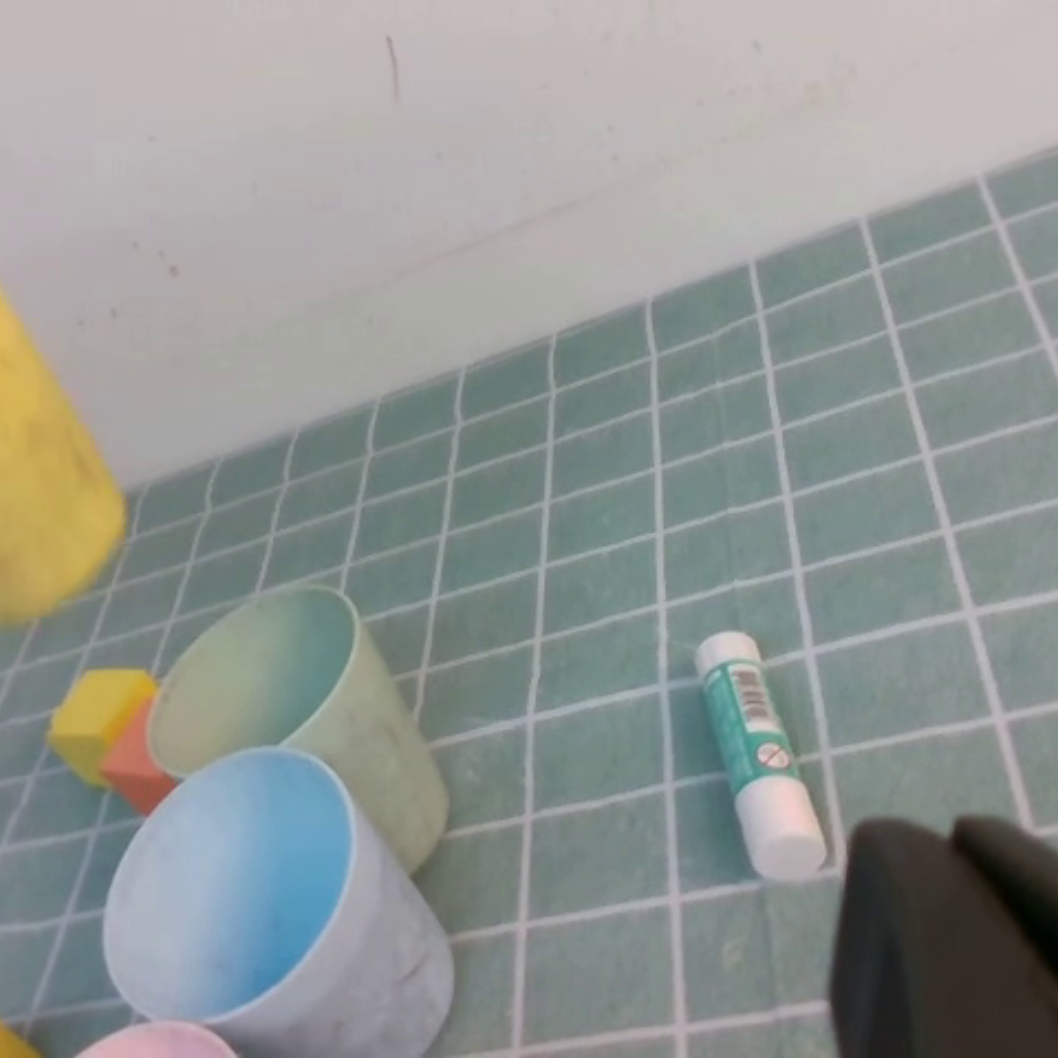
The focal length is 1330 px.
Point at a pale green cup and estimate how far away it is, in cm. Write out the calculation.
Position in the image: (287, 671)
Edges: (183, 655), (430, 755)
Apparent size = √((430 − 183)² + (755 − 655)²) = 266 px
Physical size ≈ 9.0 cm
Depth = focal length × physical size ÷ apparent size = 1330 × 9.0 ÷ 266 = 45.0 cm
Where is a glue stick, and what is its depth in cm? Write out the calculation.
Position in the image: (776, 816)
Edges: (726, 766), (789, 747)
Apparent size = √((789 − 726)² + (766 − 747)²) = 66 px
Physical size ≈ 1.9 cm
Depth = focal length × physical size ÷ apparent size = 1330 × 1.9 ÷ 66 = 38.3 cm
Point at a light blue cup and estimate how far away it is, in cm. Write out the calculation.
Position in the image: (267, 924)
Edges: (109, 902), (424, 902)
Apparent size = 424 − 109 = 315 px
Physical size ≈ 8.8 cm
Depth = focal length × physical size ÷ apparent size = 1330 × 8.8 ÷ 315 = 37.2 cm
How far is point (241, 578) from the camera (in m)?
0.606
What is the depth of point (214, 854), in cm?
38.9
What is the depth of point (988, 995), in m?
0.084
